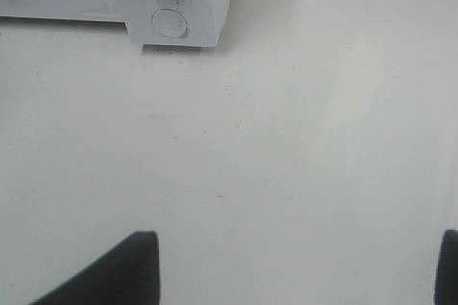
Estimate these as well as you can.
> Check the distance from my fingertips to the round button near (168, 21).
About 422 millimetres
